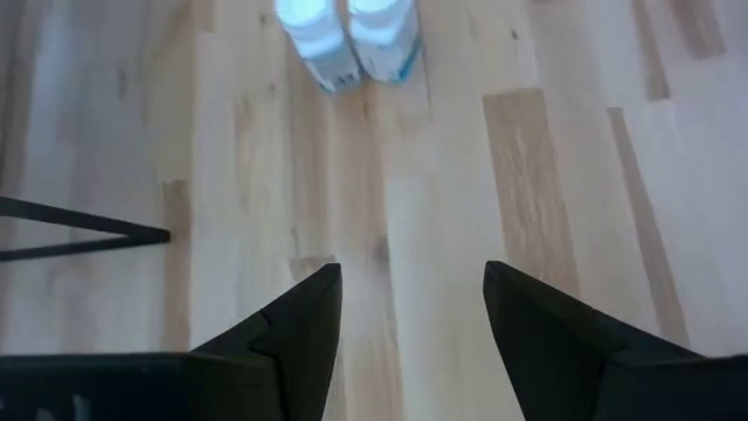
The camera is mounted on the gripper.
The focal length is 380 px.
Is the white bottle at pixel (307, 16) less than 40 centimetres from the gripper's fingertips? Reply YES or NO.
YES.
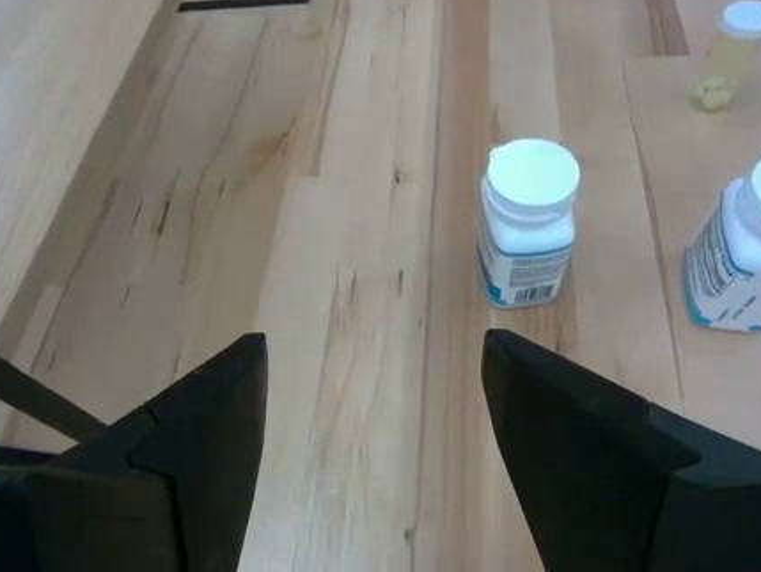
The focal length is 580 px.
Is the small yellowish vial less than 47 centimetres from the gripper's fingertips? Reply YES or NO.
YES.
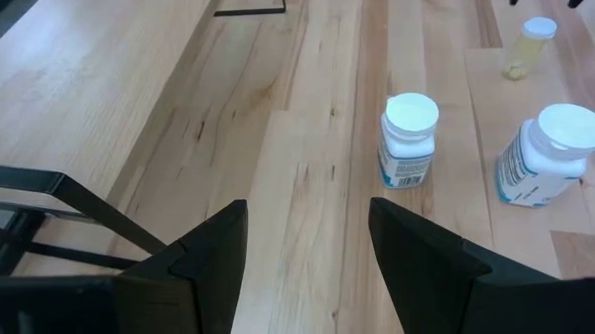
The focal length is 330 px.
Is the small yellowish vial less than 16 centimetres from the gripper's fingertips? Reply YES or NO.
NO.
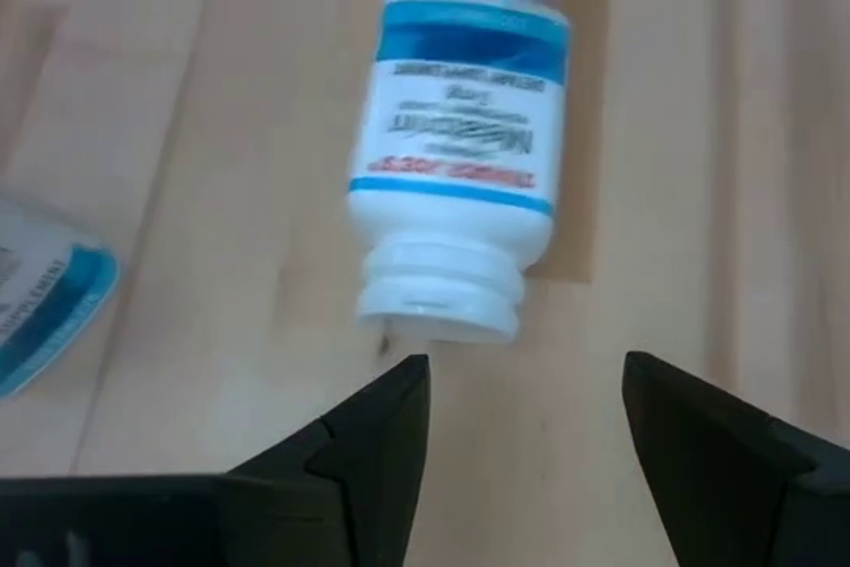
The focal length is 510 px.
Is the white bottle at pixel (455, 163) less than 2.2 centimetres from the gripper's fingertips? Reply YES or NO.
NO.
